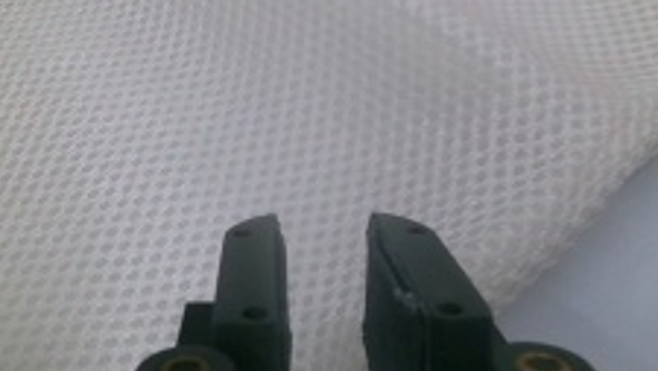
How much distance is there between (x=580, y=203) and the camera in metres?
0.136

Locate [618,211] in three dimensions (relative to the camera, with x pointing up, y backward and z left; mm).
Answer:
(-6, -147, -63)

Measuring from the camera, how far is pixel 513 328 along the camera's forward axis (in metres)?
0.125

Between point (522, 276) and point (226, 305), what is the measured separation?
0.235ft

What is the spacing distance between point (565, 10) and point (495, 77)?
46 mm

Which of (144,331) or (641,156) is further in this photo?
(641,156)

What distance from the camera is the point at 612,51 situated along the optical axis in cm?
17.7

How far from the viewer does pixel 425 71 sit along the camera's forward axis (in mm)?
165

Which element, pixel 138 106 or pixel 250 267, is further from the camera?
pixel 138 106

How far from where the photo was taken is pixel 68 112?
0.166 meters

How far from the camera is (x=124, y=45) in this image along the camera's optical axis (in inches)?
7.18

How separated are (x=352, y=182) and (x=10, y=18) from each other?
0.125m

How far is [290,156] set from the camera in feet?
0.498

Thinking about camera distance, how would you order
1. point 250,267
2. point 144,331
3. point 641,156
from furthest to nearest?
point 641,156 > point 144,331 > point 250,267

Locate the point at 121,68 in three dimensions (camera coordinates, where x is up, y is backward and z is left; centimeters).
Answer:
(3.3, -17.7, 5.9)

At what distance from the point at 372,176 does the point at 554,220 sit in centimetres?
3.8

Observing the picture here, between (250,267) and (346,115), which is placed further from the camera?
(346,115)

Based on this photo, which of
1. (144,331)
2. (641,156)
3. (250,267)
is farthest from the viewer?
(641,156)

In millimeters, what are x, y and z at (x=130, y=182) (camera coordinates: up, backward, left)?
(1, -145, 47)

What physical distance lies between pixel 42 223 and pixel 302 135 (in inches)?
2.52

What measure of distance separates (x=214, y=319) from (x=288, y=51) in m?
0.115

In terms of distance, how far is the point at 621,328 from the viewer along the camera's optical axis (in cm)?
13.9

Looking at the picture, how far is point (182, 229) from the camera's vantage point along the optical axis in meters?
0.132
